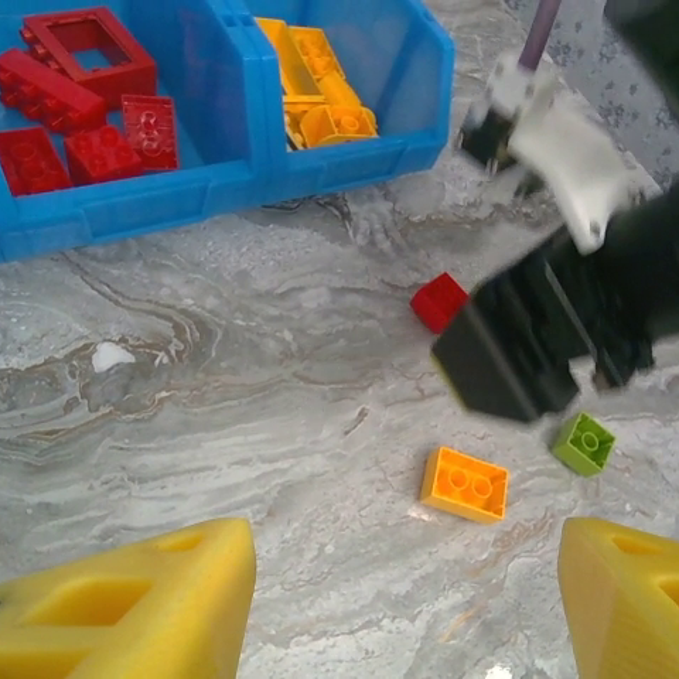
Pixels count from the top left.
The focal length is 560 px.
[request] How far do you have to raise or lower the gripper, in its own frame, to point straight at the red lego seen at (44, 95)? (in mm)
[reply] The TCP, moving up or down in the gripper frame to center on the red lego seen at (44, 95), needs to go 62 millimetres up.
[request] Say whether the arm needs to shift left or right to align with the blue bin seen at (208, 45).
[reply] The answer is left.
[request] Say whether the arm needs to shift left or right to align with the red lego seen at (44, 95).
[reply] The answer is left.
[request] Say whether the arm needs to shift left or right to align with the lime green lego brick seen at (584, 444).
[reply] The answer is right.
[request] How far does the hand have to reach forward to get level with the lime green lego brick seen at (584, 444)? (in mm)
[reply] That'd be 244 millimetres.
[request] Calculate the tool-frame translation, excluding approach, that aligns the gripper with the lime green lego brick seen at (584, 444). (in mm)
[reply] The gripper should go 123 millimetres right and 156 millimetres down.
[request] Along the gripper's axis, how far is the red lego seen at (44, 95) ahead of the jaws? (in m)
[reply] I'd say 0.31 metres.
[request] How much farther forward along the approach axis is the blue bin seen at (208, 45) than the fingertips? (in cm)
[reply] 31 centimetres.
